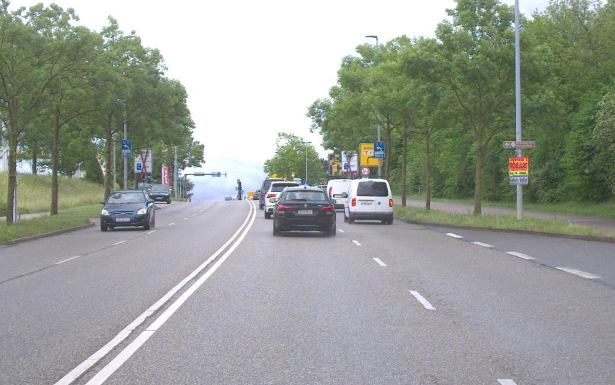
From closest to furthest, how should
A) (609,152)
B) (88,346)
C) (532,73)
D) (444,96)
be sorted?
(88,346), (532,73), (444,96), (609,152)

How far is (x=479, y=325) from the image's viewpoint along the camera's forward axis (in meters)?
14.7

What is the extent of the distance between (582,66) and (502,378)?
48.0 meters

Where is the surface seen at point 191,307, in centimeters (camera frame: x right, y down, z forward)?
(-140, 138, 1631)

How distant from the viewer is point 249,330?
543 inches

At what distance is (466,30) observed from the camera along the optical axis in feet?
154

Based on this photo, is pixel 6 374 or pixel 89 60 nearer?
pixel 6 374

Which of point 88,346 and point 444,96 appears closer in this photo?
point 88,346

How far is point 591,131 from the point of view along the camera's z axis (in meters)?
56.9

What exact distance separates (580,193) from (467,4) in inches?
743

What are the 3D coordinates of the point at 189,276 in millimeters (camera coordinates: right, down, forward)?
(-1899, 1344, 21788)

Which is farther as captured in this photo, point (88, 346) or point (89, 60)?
point (89, 60)

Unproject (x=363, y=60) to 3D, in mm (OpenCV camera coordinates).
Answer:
(3238, -7529, 77939)

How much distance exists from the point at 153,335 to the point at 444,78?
34.3 metres

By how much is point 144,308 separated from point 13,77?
31303mm

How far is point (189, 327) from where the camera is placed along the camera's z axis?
14.1 m

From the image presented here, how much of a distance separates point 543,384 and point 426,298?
297 inches

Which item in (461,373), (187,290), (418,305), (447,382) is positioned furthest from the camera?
(187,290)

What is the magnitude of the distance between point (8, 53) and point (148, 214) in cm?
955

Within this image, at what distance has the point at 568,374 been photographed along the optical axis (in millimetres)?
10868

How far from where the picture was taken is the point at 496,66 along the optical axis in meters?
49.7

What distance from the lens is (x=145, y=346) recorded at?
1248 centimetres

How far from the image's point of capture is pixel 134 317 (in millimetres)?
15258
